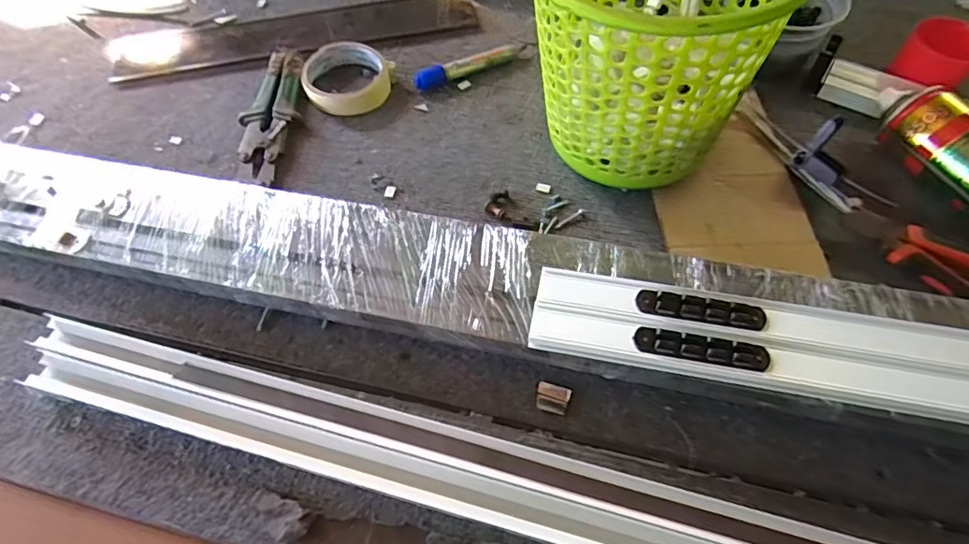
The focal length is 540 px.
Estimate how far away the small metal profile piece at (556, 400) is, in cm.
38.8
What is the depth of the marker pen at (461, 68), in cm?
56.8
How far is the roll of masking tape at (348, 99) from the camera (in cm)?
55.7
